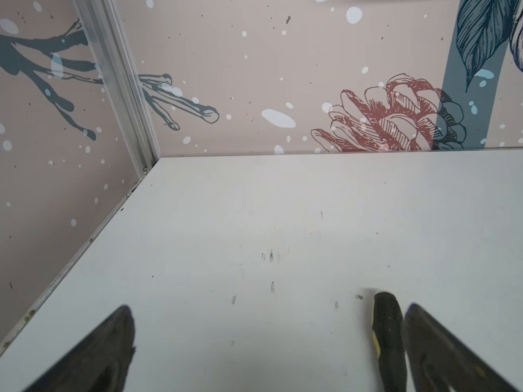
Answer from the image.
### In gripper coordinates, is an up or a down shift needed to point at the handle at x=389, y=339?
Move the gripper down.

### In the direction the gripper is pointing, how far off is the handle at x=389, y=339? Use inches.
The handle at x=389, y=339 is 2.5 inches ahead.

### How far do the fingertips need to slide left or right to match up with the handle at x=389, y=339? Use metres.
Just about 0.096 metres to the right.

